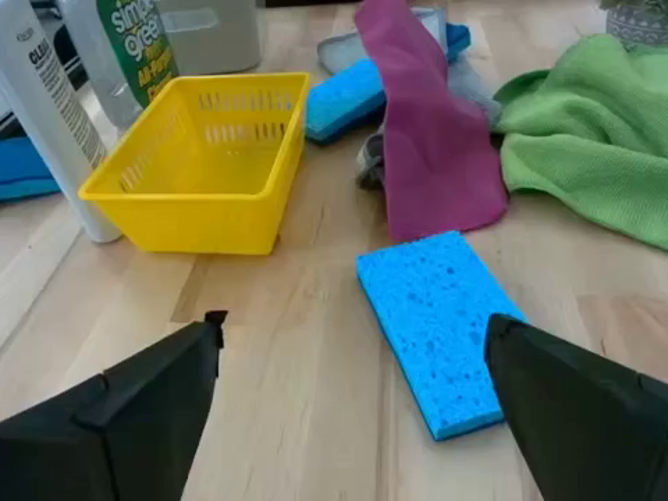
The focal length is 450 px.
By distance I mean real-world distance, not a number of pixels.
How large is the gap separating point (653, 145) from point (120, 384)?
0.325 meters

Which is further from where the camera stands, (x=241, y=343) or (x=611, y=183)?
(x=611, y=183)

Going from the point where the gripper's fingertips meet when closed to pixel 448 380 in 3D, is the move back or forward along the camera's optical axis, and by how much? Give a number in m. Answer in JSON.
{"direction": "forward", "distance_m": 0.084}

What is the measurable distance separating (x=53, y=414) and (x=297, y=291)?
0.650 ft

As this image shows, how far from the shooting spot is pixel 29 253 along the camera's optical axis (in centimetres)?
29.7

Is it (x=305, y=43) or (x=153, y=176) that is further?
(x=305, y=43)

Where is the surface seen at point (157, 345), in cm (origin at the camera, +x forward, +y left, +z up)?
(8.5, 3.4, -1.8)

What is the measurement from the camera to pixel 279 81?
0.330 m

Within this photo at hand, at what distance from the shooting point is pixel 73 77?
48.7 cm

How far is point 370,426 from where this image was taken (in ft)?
0.647

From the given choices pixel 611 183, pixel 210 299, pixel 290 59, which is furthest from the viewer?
pixel 290 59

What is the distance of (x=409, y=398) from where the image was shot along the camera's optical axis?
0.673 ft

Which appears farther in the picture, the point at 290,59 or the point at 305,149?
the point at 290,59

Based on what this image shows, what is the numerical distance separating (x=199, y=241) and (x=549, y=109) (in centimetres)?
24.8

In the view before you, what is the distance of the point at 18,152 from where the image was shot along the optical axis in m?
0.344

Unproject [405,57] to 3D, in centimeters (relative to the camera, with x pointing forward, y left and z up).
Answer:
(30.1, -4.7, 12.7)

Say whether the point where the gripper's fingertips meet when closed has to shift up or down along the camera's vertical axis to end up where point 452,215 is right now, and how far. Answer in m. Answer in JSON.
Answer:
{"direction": "up", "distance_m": 0.042}

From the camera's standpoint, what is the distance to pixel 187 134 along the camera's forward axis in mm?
351

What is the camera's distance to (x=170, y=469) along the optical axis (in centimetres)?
7.8

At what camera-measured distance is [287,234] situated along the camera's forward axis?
292 mm

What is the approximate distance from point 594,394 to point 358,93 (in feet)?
1.093

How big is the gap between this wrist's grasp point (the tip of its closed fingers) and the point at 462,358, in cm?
10.9

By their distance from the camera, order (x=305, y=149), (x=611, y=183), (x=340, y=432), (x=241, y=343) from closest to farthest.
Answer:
(x=340, y=432)
(x=241, y=343)
(x=611, y=183)
(x=305, y=149)

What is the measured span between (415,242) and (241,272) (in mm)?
104

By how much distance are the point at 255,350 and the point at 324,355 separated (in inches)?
1.43

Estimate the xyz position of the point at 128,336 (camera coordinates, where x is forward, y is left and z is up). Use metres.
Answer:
(0.242, 0.113, -0.047)

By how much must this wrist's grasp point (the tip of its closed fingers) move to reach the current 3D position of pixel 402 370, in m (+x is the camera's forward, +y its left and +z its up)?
(0.098, -0.026, -0.035)
